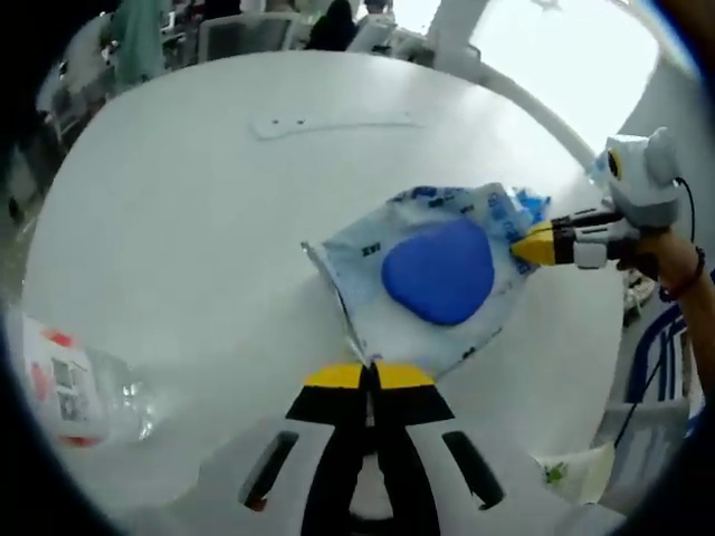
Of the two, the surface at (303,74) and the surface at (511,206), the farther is the surface at (303,74).
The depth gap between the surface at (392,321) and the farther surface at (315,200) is 2 inches.
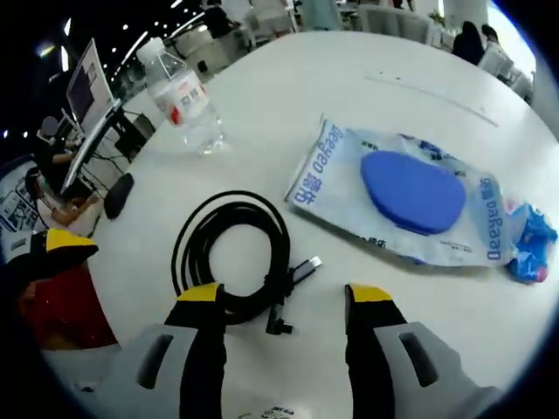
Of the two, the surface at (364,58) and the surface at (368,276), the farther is the surface at (364,58).
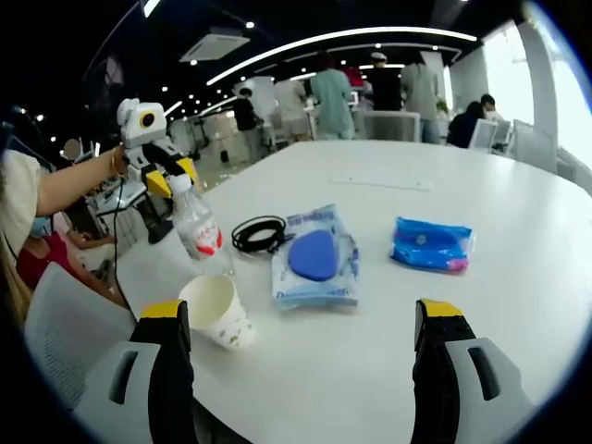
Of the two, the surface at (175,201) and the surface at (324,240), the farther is the surface at (324,240).
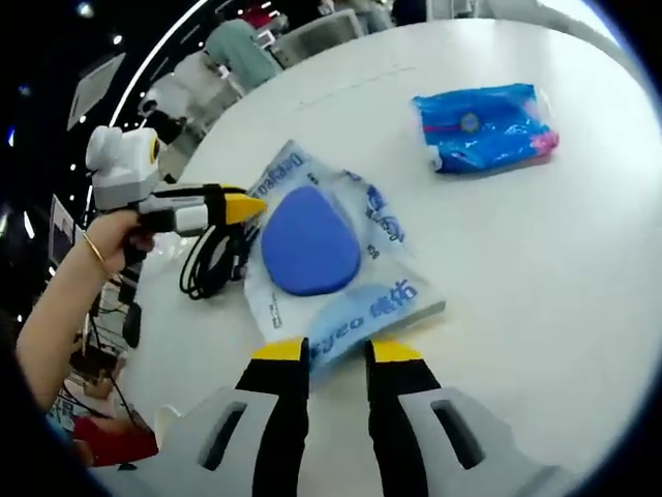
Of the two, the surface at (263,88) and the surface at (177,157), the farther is the surface at (177,157).
